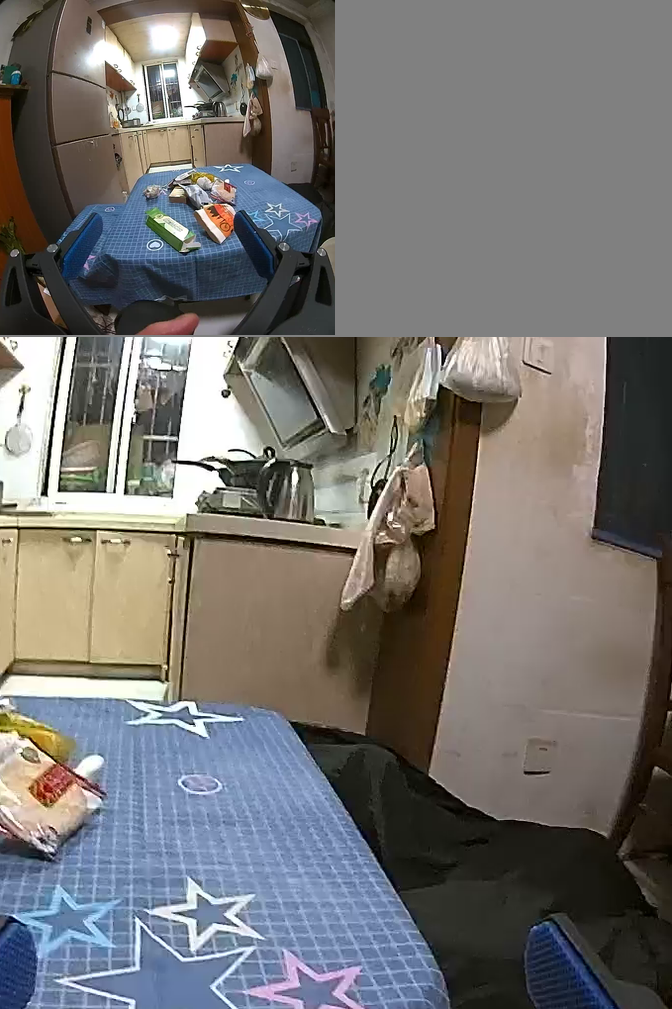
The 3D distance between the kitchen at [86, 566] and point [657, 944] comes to 2.8m.
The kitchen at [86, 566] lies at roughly 2.8m from the camera.
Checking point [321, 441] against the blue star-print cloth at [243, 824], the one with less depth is the blue star-print cloth at [243, 824].
